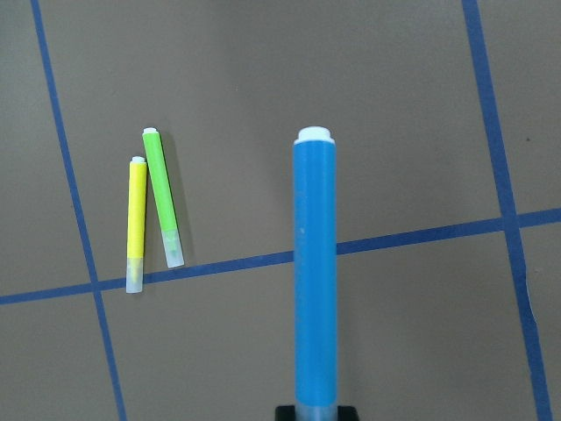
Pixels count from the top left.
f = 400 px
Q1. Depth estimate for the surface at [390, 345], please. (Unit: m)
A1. 0.333m.

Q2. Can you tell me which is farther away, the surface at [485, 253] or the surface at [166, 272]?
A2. The surface at [166, 272].

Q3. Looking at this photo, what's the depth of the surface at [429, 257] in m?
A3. 0.318m.

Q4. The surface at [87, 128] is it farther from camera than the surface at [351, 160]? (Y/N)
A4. Y.

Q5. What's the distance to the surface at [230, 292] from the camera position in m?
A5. 0.378m.

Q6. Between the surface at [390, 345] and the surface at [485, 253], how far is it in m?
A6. 0.105m.

